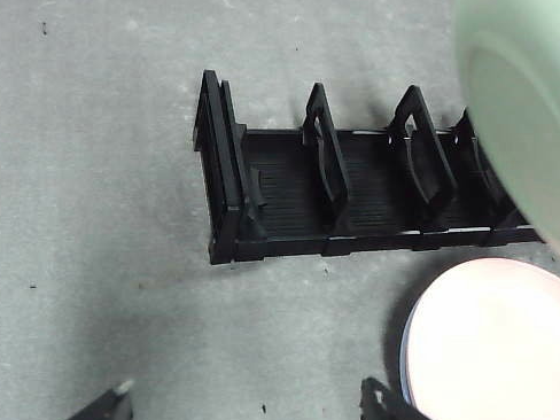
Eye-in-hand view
The shallow round pink plastic plate @ (504, 365) would fall on which page of a book spread, right or left, if the image is printed as-is?
Answer: right
If every pixel's x were replaced by width minus x, which side would the shallow round pink plastic plate @ (504, 365) land on, left or right?
Answer: left
